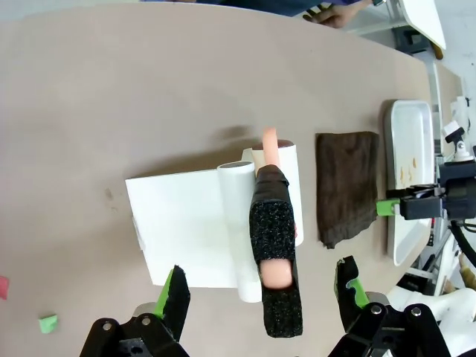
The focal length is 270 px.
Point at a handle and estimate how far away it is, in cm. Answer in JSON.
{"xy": [274, 253], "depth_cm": 12.1}
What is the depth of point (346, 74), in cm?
37.9
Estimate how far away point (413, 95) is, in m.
0.569
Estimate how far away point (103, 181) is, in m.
0.204
